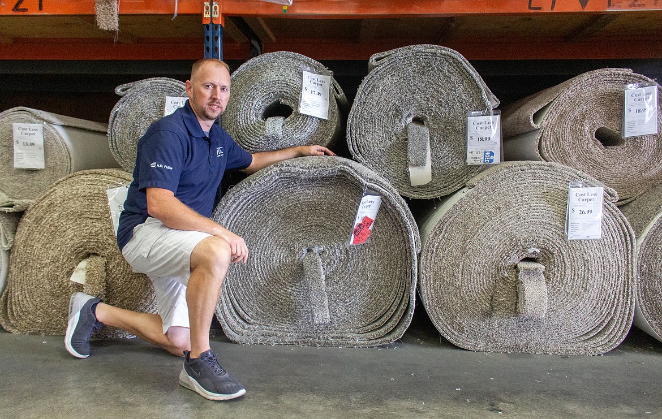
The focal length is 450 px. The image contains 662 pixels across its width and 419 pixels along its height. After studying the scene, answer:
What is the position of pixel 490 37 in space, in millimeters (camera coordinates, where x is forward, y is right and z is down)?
(1820, 646, -695)

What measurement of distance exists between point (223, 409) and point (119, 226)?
0.60 meters

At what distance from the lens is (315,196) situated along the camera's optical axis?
1353 mm

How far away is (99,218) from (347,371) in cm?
89

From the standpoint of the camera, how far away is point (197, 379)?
41.9 inches

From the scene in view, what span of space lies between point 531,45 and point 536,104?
1.91 feet

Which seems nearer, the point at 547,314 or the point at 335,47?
the point at 547,314

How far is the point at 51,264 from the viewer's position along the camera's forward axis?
142 cm

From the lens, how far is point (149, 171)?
1126mm

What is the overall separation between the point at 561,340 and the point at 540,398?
1.11ft

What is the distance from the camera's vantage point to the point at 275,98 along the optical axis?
1.42m

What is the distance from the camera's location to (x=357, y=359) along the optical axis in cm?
127

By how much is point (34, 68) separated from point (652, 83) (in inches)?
94.2

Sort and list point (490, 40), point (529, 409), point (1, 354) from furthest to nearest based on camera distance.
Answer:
point (490, 40) > point (1, 354) > point (529, 409)

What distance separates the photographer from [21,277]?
1.44 m

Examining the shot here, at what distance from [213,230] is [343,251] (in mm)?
426

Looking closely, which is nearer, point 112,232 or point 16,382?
point 16,382

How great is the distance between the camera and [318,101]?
4.62 feet

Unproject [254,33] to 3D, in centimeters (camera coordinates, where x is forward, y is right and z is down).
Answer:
(180, -30, -70)

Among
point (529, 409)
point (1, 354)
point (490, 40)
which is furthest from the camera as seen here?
point (490, 40)

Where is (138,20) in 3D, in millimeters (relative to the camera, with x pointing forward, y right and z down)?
(1605, -685, -674)

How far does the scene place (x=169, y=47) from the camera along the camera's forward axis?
194 cm

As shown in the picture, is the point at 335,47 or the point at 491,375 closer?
the point at 491,375
